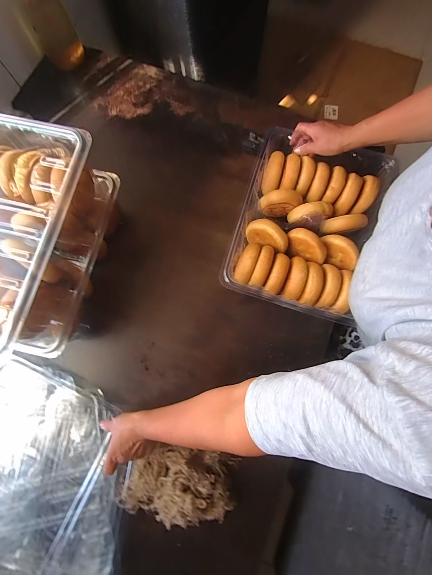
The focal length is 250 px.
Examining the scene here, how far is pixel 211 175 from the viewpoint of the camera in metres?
0.69

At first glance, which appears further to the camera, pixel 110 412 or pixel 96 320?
pixel 96 320

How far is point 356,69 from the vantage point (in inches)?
63.31

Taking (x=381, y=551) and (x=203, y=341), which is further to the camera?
(x=203, y=341)

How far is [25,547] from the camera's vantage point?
19.35 inches

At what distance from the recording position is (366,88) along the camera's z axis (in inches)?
64.06

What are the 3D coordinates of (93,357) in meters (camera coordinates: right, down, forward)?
(-0.291, 0.167, 0.589)

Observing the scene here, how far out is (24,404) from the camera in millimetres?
559

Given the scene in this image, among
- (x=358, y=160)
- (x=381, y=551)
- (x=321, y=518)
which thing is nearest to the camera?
(x=381, y=551)

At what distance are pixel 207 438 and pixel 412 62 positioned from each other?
8.380ft

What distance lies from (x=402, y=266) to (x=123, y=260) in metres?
0.58

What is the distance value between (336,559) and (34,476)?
1.955 feet

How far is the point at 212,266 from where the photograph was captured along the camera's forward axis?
0.62 meters

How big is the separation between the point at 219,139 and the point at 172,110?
0.17 metres

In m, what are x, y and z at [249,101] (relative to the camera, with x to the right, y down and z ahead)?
(0.106, -0.593, 0.792)

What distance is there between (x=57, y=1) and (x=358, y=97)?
172.5 centimetres

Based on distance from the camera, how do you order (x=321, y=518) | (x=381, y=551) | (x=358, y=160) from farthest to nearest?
(x=358, y=160)
(x=321, y=518)
(x=381, y=551)

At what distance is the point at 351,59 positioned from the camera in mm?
1592

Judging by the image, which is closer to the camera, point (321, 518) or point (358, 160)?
point (321, 518)

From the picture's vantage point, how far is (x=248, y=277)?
0.52 m

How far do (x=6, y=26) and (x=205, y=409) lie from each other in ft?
3.46

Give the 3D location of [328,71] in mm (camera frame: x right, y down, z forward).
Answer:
(729, -1396, 1605)

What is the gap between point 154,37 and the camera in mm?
856
